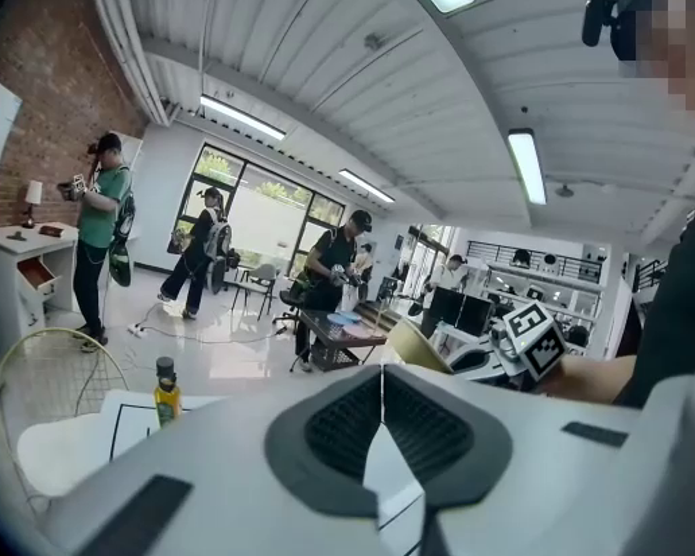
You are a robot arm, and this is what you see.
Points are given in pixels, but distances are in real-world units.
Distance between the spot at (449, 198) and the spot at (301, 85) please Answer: 9.6 feet
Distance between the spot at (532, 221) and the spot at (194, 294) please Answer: 16.9 feet
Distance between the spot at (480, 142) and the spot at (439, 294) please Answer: 6.4 feet
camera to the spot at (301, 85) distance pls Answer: Maybe 5.5 feet.
